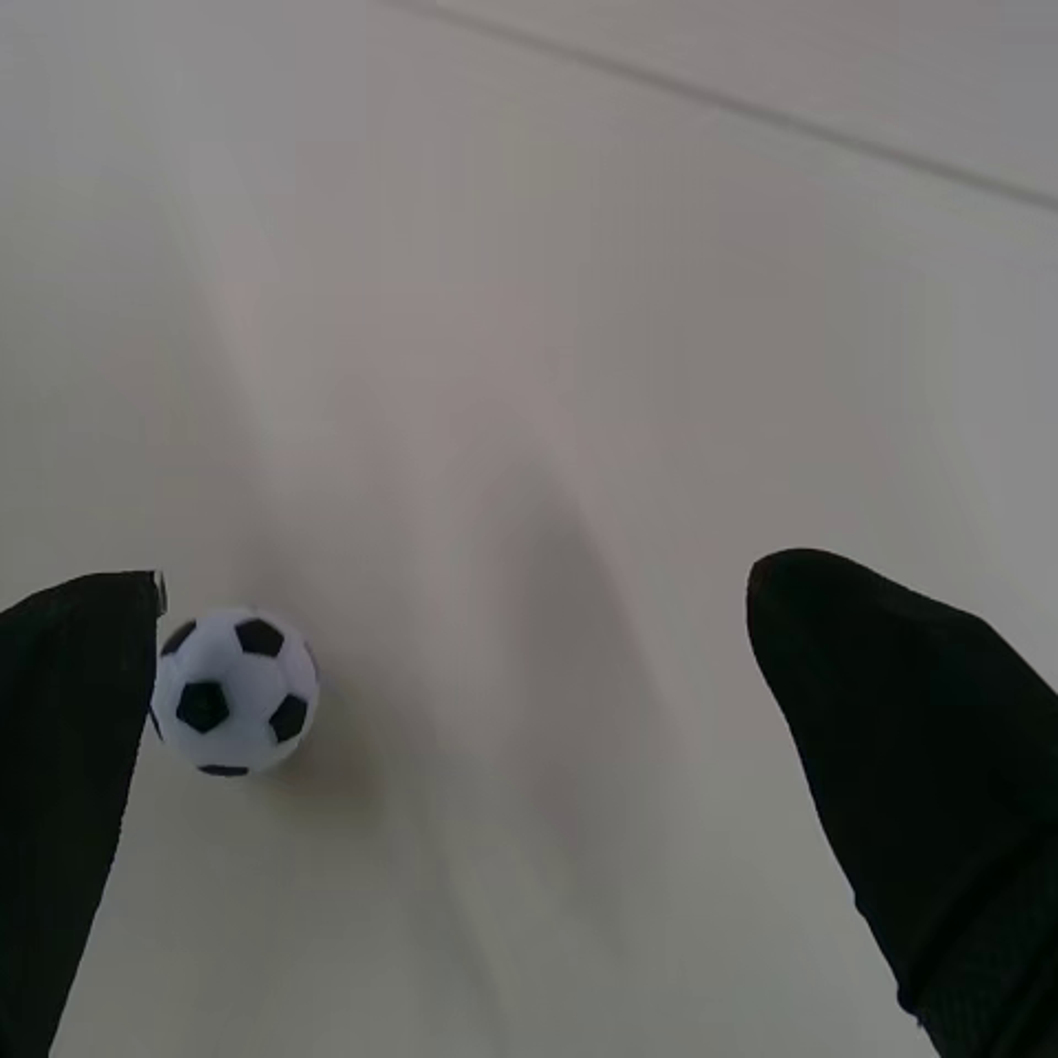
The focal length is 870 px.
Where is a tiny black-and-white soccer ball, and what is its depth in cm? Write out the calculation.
Position in the image: (232, 691)
Opposite edges: (227, 777), (246, 608)
Size in pixels = √((246 − 227)² + (777 − 608)²) = 170 px
Physical size ≈ 2.7 cm
Distance = focal length × physical size / size in pixels = 870 × 2.7 / 170 = 13.8 cm
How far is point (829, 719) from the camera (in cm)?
8.3
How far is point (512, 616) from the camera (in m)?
0.153
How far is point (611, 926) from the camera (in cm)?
12.1
